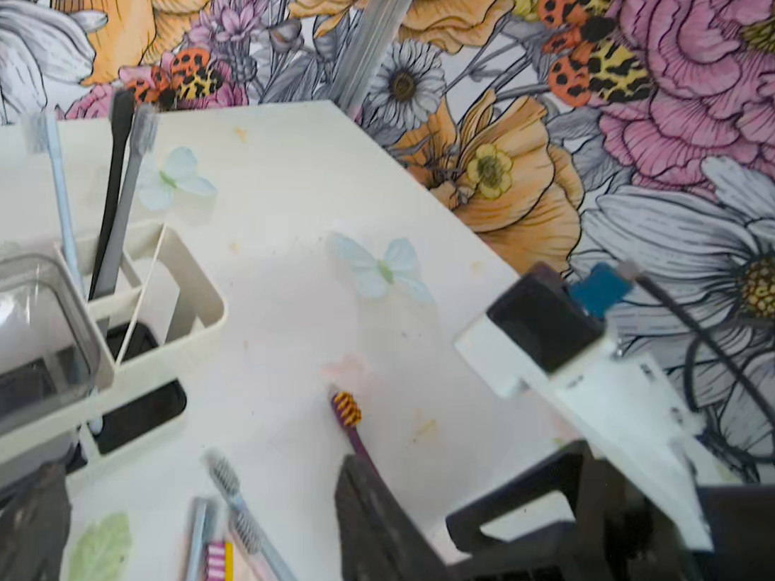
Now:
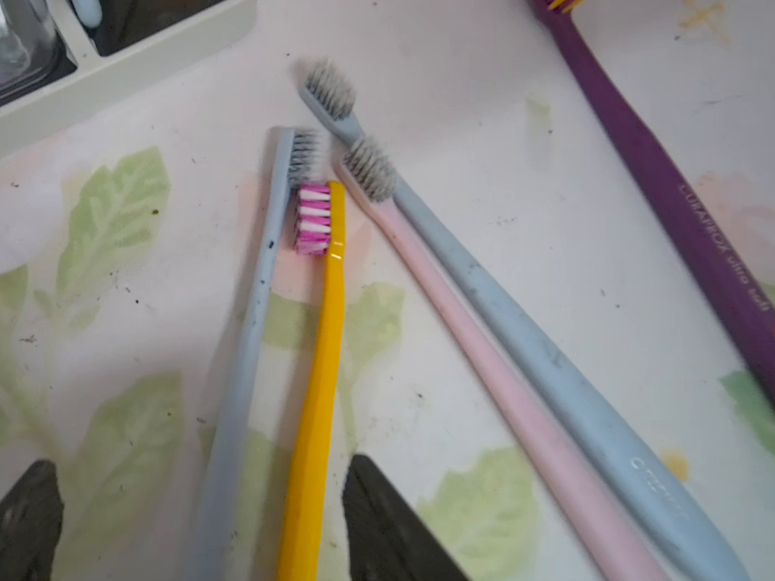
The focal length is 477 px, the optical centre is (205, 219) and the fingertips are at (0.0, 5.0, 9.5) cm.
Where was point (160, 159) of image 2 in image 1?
[127, 520]
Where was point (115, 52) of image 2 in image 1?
[109, 452]
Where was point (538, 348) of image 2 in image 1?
out of view
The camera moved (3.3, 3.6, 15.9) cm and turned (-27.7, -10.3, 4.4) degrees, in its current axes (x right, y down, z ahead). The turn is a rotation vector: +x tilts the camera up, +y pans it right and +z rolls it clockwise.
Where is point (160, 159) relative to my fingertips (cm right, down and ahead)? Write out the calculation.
In image 1: (127, 520)
Lens distortion: small, but non-square pixels can throw off triangulation
Depth by eye ≈ 16.7 cm
Right of the camera = (x − centre x) × depth ÷ focal length = (160 − 205) × 16.7 ÷ 477 = -1.6 cm
Down from the camera = (y − centre y) × depth ÷ focal length = (159 − 219) × 16.7 ÷ 477 = -2.1 cm
From the fingertips = (right, down, depth) − fingertips = (-1.6, -2.1, 16.7) − (0.0, 5.0, 9.5) = (-1.6, -7.1, 7.2) cm
Would closing now pinch that exact spot? no
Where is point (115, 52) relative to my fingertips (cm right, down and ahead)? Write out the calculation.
In image 1: (109, 452)
Lens distortion: small, but non-square pixels can throw off triangulation
Depth by eye ≈ 16.0 cm
Right of the camera ≈ -3.0 cm
Down from the camera ≈ -5.2 cm
From the fingertips = (right, down, depth) − fingertips = (-3.0, -5.2, 16.0) − (0.0, 5.0, 9.5) = (-3.0, -10.2, 6.5) cm
Would closing now pinch that exact spot? no
